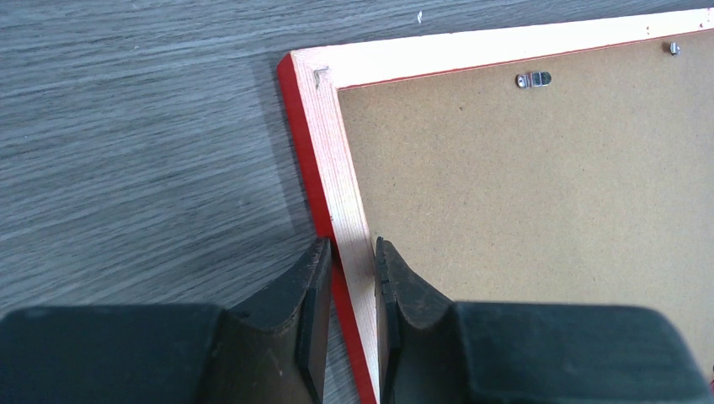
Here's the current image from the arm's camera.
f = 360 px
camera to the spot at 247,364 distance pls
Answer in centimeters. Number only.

4.9

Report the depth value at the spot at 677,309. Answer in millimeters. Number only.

284

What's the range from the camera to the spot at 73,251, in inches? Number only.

4.6

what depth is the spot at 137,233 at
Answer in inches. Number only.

4.9

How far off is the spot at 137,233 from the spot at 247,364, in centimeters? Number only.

9.9

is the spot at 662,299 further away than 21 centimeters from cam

Yes.

